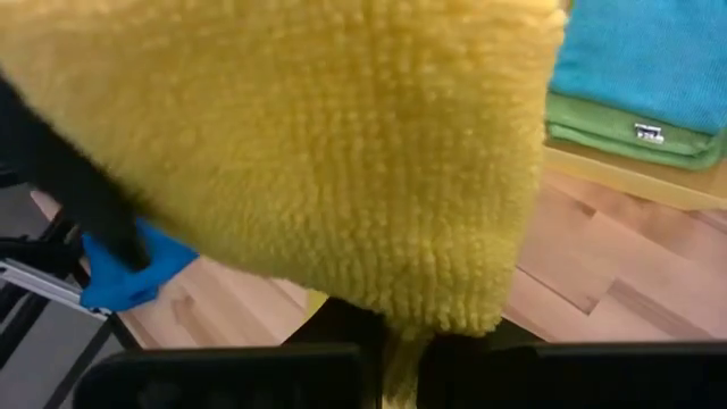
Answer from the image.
Query: Could you estimate how far point (277, 323) is from the camera?
[A] 43.0 cm [B] 89.8 cm
Result: [A]
Query: Tell me if point (56, 260) is farther away than point (416, 288).
[A] Yes [B] No
Result: [A]
Query: Does the camera see point (210, 100) at a greater distance than point (132, 303)?
[A] No [B] Yes
Result: [A]
Query: How far does the camera sit from point (207, 126)?
[A] 6.8 cm [B] 3.2 cm
Result: [A]
Query: Looking at this photo, what's the depth of point (324, 208)?
[A] 6.8 cm [B] 13.3 cm
Result: [A]
Query: Length of the straight line joining point (277, 323) and point (416, 288)?
[A] 39.7 cm [B] 191.1 cm [C] 87.1 cm [D] 419.0 cm
Result: [A]
